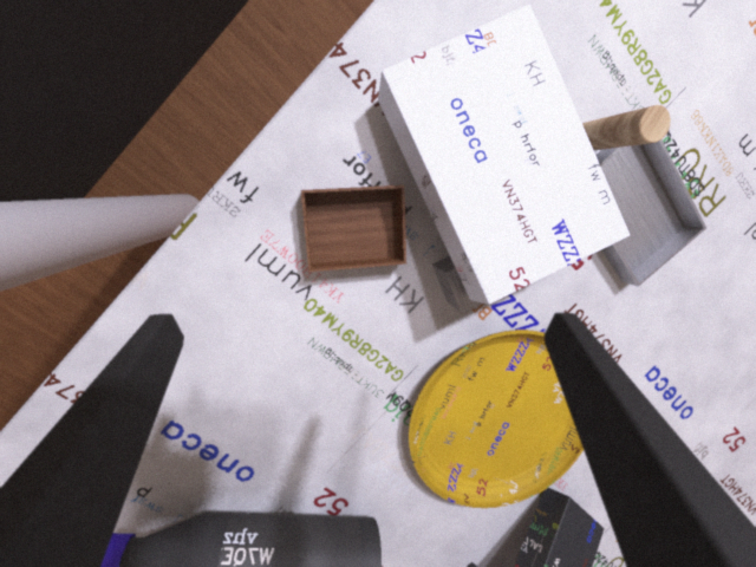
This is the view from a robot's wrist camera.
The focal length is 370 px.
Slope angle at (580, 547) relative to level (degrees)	27 degrees
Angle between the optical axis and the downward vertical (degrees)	17 degrees
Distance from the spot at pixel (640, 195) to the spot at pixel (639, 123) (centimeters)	9 cm
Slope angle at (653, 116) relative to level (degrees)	1 degree
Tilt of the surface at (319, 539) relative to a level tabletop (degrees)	76 degrees
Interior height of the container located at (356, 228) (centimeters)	2 cm
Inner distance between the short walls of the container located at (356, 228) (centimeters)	6 cm
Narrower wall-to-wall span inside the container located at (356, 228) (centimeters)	5 cm
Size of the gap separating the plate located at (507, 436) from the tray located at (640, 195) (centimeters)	7 cm
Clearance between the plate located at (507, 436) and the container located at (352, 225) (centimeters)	8 cm
